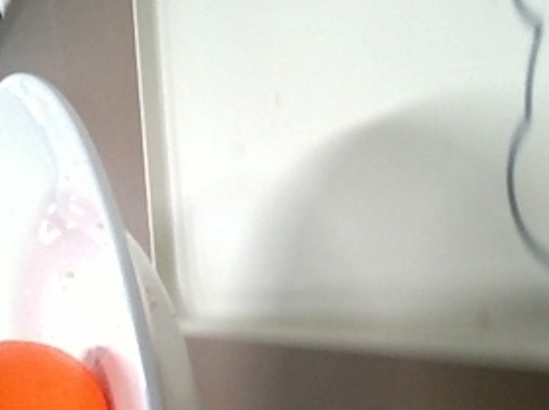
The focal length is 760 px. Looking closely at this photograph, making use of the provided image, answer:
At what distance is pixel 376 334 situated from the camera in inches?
9.92

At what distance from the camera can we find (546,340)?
18.7 centimetres

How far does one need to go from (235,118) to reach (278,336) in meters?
0.100

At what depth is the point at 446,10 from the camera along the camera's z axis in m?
0.220

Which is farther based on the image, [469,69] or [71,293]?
[71,293]

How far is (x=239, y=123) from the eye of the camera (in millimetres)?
339

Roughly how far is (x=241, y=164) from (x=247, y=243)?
0.035m

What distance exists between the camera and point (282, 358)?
312 millimetres

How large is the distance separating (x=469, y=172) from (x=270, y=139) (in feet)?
0.384

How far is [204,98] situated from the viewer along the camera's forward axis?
0.372 metres

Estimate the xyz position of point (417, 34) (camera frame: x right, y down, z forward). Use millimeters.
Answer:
(41, -50, 231)

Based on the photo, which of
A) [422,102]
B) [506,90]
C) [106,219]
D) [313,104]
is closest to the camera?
[106,219]

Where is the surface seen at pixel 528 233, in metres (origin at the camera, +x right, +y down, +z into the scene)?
(0.063, 0.007, 0.193)

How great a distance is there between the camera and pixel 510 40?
0.654 ft

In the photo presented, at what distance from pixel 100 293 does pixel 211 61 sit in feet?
0.526

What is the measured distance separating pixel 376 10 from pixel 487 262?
0.303ft

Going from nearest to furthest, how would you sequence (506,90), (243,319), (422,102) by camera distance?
1. (506,90)
2. (422,102)
3. (243,319)

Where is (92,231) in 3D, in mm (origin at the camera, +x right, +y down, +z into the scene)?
(-57, 8, 235)

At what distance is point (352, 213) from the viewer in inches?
10.30

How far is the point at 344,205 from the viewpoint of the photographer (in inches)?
10.50

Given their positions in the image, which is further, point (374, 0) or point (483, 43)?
point (374, 0)

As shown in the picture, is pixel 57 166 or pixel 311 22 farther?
pixel 311 22
